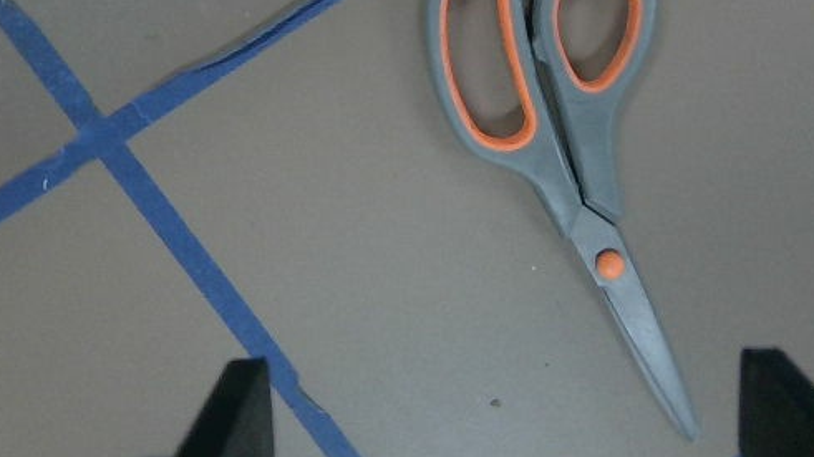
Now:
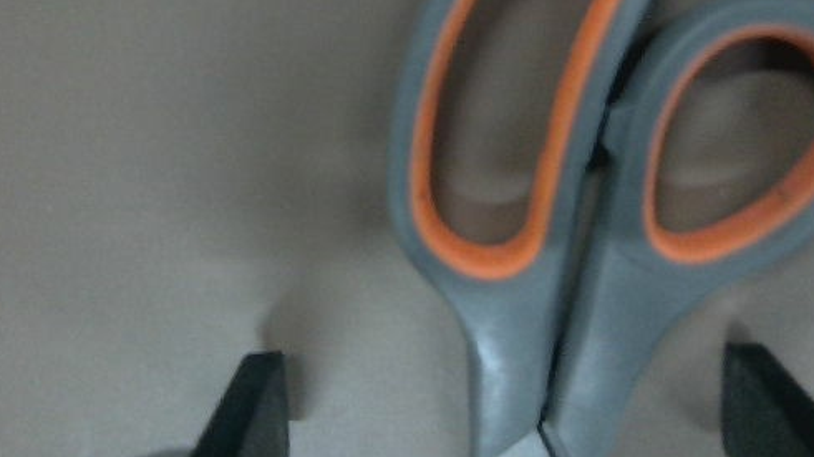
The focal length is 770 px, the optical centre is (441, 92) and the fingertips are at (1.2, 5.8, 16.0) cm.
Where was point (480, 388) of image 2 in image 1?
[546, 199]
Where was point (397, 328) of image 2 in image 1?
[491, 196]
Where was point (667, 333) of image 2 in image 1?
[616, 128]
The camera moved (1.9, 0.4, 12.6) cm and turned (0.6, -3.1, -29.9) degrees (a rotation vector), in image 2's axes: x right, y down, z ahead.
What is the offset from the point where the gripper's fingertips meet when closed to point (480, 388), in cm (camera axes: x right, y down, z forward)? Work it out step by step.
Match in image 1: (546, 199)
Lens distortion: small
Corrected for the turn = (546, 199) rotated by (-0.6, 3.1, 29.9) degrees = (517, 257)
Disparity in y = 257 − 388 = -131 px
Pixels from centre = 257 − 92 = 165 px
Depth = (focal length × move down − pixels from centre × move ahead) / disparity = (770 × 0.4 − 165 × 12.6) / (-131) = (308 − 2079) / (-131) = -1771 / (-131) = 13.5 cm
Right of the camera = (x − centre x) × depth / focal length = (480 − 441) × 13.5 / 770 = 0.7 cm
Down from the camera = (y − centre y) × depth / focal length = (388 − 92) × 13.5 / 770 = 5.2 cm
From the fingertips = (right, down, depth) − fingertips = (0.7, 5.2, 13.5) − (1.2, 5.8, 16.0) = (-0.5, -0.6, -2.5) cm
Between the fingers? yes
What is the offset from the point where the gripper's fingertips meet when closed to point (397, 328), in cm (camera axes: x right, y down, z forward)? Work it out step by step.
Match in image 1: (491, 196)
Lens distortion: small
Corrected for the turn = (491, 196) rotated by (-0.6, 3.1, 29.9) degrees = (470, 226)
Disparity in y = 226 − 328 = -102 px
Pixels from centre = 226 − 92 = 134 px
Depth = (focal length × move down − pixels from centre × move ahead) / disparity = (770 × 0.4 − 134 × 12.6) / (-102) = (308 − 1688.4) / (-102) = -1380.4 / (-102) = 13.5 cm
Right of the camera = (x − centre x) × depth / focal length = (397 − 441) × 13.5 / 770 = -0.8 cm
Down from the camera = (y − centre y) × depth / focal length = (328 − 92) × 13.5 / 770 = 4.1 cm
From the fingertips = (right, down, depth) − fingertips = (-0.8, 4.1, 13.5) − (1.2, 5.8, 16.0) = (-2.0, -1.7, -2.5) cm
Between the fingers? no
